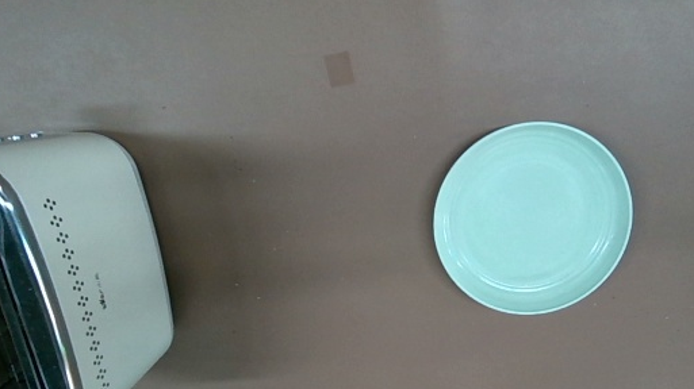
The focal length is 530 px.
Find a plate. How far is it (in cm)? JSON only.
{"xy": [533, 205], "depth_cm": 53.6}
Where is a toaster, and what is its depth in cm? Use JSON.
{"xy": [76, 293], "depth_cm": 40.7}
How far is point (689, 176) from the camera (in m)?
0.534
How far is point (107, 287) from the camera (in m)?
0.445
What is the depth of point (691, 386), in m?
0.608
